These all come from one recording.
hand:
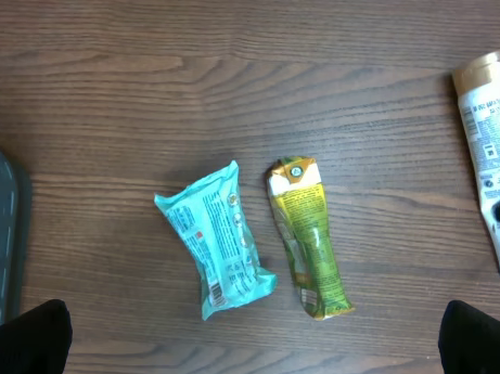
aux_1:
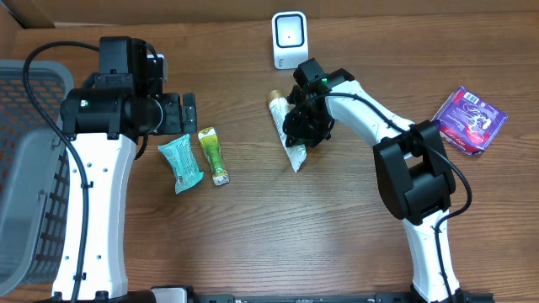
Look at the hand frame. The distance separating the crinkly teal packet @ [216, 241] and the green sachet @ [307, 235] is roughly 8.2 cm.
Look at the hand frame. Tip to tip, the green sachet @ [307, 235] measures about 13.5 cm.
